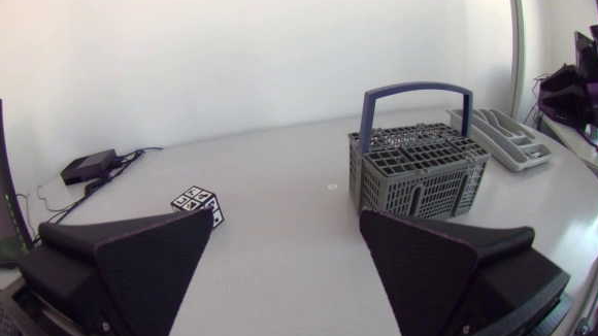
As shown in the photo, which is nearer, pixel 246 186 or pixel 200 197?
pixel 200 197

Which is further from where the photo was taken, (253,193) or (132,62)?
(132,62)

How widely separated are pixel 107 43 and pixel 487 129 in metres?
1.300

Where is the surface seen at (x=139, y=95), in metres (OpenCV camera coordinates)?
(-0.543, -0.244, 0.637)

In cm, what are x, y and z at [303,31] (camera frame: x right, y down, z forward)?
(2.0, -43.5, 65.6)

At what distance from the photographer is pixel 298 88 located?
747mm

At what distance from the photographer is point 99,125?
2.098 feet

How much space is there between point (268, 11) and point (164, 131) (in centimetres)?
53.8

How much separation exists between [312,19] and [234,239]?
67.4 cm

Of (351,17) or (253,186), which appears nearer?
(253,186)

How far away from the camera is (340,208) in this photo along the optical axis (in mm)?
410

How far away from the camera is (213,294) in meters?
0.272

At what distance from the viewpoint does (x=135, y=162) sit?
66.0 centimetres

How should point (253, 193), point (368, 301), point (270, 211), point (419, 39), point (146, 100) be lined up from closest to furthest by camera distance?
point (368, 301), point (270, 211), point (253, 193), point (146, 100), point (419, 39)

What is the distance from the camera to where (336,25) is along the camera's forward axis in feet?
2.171

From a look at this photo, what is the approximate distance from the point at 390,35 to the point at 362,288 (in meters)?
0.810

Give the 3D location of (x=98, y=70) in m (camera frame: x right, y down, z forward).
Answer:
(-0.710, -0.338, 0.546)

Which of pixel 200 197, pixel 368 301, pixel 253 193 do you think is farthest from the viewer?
pixel 253 193

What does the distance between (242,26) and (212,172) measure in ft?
1.494

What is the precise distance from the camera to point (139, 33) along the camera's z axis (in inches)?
21.09

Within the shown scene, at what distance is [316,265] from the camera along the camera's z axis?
0.312m

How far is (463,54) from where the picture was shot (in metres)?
0.785

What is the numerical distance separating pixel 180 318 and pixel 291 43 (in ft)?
2.466
